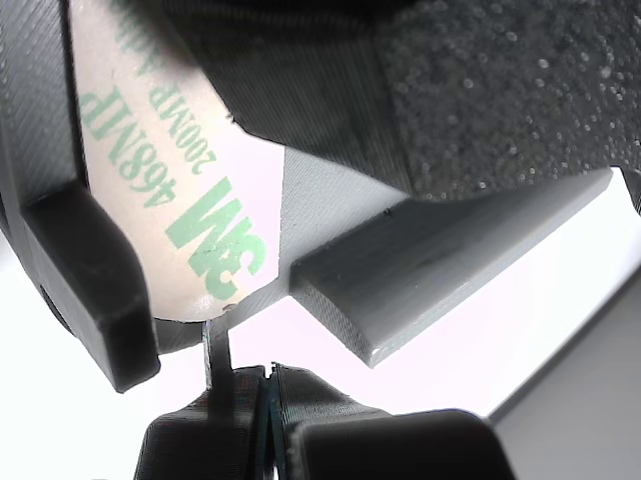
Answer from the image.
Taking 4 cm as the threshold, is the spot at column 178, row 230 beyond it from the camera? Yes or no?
yes
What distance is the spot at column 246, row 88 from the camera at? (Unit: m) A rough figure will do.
Roughly 0.06 m.
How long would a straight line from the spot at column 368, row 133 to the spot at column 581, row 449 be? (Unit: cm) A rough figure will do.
Roughly 77 cm in a straight line.
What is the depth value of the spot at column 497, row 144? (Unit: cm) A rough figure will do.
Its depth is about 6 cm.
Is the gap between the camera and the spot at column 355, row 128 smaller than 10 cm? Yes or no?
yes
